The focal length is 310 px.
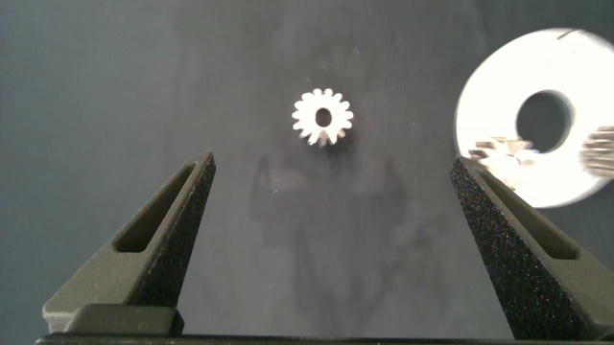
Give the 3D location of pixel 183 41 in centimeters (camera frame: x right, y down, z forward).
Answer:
(-10.1, -10.8, 25.5)

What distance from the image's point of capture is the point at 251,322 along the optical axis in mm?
281

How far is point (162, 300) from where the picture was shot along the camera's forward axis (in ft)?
0.263

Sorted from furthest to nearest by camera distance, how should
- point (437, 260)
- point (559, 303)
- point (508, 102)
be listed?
point (437, 260) > point (508, 102) > point (559, 303)

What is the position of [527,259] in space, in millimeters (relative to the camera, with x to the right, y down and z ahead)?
(57, 23, 80)

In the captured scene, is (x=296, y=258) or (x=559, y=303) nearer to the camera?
(x=559, y=303)

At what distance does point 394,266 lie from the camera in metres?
0.273

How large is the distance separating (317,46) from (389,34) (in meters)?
0.060

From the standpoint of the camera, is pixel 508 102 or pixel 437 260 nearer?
pixel 508 102

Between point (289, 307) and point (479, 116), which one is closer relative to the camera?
point (479, 116)

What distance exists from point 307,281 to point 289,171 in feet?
0.326

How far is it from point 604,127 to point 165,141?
35.7 cm

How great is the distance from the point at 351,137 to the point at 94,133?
219 mm

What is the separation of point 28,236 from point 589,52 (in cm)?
49.4

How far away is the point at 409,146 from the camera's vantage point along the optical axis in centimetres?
26.1

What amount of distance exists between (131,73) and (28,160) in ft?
0.394

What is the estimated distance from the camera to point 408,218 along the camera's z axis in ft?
0.878

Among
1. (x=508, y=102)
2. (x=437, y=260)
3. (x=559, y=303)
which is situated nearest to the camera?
(x=559, y=303)

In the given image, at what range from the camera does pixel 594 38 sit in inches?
9.76

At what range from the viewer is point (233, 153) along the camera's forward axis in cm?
26.4

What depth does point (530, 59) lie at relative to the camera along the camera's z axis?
0.799ft

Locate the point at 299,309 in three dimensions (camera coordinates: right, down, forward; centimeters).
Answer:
(-0.6, 12.3, 27.8)

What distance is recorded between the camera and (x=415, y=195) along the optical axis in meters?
0.265
